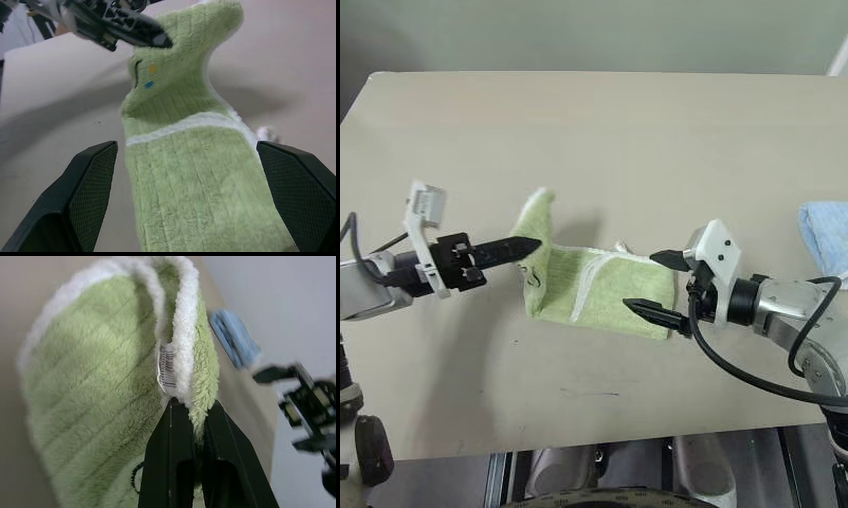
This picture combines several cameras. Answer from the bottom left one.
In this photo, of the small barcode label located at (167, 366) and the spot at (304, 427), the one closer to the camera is the small barcode label located at (167, 366).
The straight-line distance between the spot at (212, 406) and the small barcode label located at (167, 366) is 2.8 centimeters.
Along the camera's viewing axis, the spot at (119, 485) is 9.2 centimeters out.
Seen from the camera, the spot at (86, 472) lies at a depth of 9.4 centimeters.
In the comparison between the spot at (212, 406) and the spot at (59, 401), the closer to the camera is the spot at (212, 406).
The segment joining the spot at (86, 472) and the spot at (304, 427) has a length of 23.7 centimeters.
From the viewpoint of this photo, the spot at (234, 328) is 48.5 centimeters away.
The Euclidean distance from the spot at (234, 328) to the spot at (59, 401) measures 45.7 centimeters.
